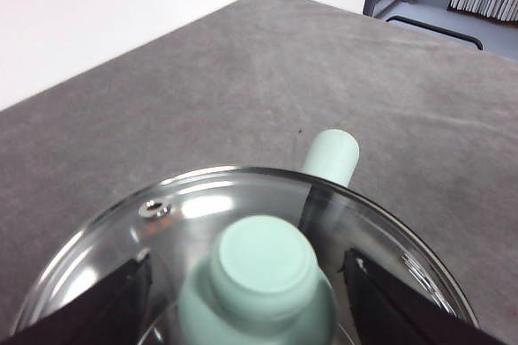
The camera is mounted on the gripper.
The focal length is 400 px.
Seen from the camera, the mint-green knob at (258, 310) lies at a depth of 4.2 inches.
